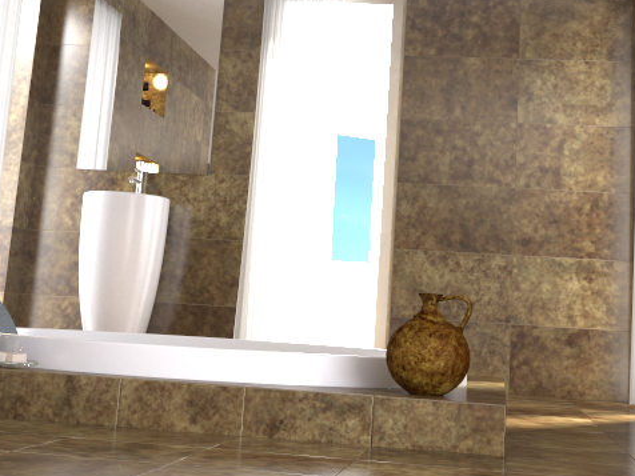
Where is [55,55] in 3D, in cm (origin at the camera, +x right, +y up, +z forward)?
(-152, 106, 665)

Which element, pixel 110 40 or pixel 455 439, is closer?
pixel 455 439

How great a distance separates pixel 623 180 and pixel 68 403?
3807 millimetres

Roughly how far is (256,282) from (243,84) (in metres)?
1.11

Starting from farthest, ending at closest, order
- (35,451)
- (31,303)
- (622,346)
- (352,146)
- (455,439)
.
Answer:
(352,146) > (31,303) > (622,346) > (455,439) > (35,451)

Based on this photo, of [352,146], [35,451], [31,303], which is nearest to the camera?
[35,451]

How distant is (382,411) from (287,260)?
10.9 feet

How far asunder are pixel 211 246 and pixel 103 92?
3.59ft

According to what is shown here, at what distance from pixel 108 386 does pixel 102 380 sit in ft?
0.08

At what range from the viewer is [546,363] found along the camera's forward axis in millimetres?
6095

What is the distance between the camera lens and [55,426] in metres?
3.03

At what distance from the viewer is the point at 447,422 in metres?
2.99

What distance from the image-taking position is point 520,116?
6212 millimetres

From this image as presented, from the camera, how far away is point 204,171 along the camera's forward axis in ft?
21.2

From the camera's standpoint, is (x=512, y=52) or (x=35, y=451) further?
(x=512, y=52)

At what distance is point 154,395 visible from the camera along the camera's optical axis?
10.2 ft

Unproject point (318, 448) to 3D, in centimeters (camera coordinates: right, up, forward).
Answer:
(0, -50, 287)

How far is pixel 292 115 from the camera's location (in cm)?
637

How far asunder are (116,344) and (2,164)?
3108mm

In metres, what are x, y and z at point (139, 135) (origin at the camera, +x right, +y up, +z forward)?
(-1.01, 0.58, 6.53)

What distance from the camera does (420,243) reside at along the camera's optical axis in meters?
6.24

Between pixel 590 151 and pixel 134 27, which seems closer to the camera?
pixel 590 151

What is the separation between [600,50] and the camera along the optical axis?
6.17m
